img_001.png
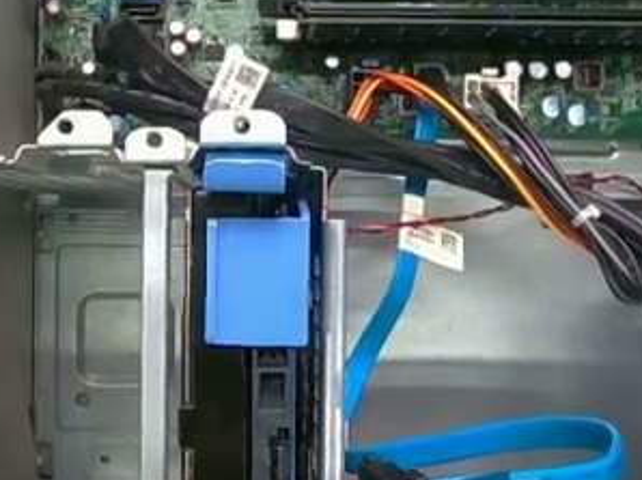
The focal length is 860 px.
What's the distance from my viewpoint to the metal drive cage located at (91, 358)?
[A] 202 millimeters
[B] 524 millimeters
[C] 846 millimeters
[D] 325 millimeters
[D]
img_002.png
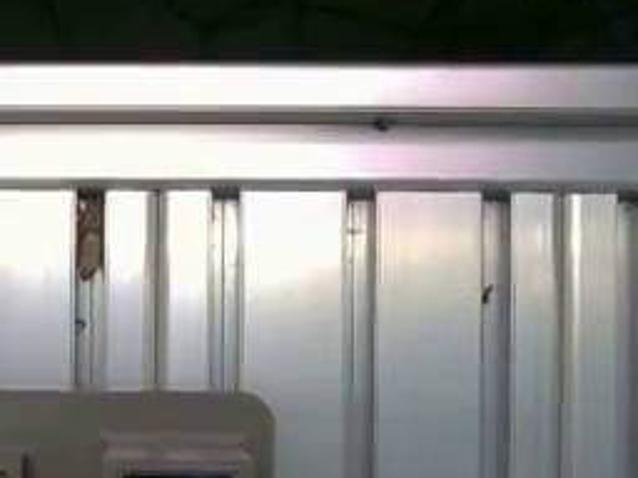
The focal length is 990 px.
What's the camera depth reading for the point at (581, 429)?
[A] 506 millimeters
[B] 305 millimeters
[B]
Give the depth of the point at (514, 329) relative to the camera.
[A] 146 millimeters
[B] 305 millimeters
[B]
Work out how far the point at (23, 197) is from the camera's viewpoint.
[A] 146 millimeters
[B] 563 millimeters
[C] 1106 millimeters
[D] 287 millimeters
[D]
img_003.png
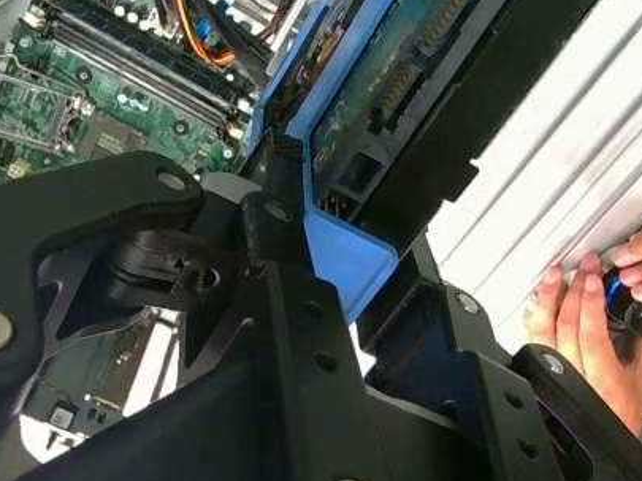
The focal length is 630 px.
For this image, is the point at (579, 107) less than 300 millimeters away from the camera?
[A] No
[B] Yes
[A]
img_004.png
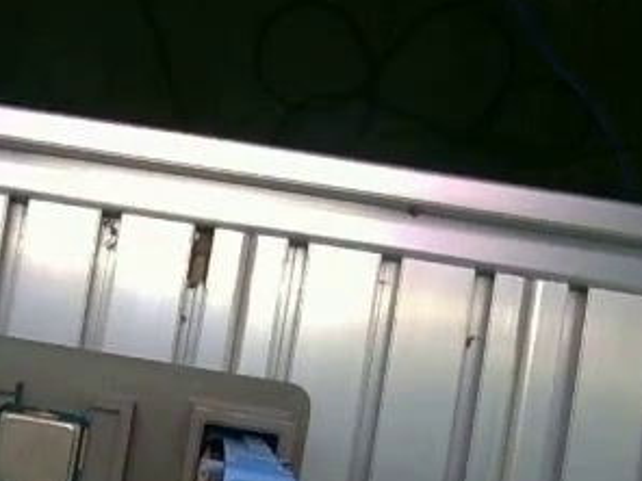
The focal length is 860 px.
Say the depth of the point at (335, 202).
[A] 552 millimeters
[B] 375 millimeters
[B]
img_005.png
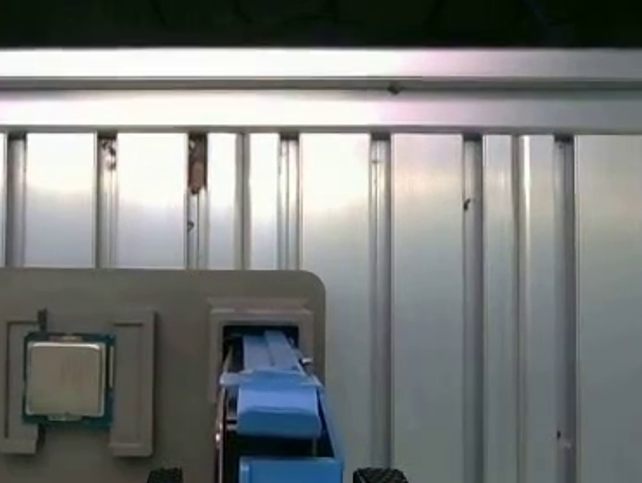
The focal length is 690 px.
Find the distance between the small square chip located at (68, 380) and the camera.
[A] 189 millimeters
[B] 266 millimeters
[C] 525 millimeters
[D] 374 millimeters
[B]
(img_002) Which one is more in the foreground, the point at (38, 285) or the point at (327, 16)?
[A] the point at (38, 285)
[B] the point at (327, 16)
[A]
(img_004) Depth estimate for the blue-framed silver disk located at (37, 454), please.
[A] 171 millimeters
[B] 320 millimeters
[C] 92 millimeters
[B]
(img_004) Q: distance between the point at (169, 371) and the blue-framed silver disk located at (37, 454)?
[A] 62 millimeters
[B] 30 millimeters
[A]
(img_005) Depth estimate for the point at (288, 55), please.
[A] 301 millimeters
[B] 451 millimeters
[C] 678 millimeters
[A]
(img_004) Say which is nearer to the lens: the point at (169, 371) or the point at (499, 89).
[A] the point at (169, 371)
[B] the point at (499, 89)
[A]
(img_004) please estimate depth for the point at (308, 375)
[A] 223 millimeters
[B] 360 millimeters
[B]
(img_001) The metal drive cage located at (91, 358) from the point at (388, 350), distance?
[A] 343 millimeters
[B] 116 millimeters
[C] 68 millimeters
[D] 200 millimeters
[B]
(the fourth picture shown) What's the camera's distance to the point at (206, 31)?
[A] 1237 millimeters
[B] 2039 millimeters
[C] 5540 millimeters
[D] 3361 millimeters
[A]
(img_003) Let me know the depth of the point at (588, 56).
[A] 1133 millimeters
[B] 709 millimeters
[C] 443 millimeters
[C]
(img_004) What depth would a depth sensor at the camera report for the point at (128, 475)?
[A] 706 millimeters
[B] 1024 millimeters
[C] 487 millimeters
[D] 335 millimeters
[D]
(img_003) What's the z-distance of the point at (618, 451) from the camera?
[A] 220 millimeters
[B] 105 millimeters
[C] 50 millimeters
[B]
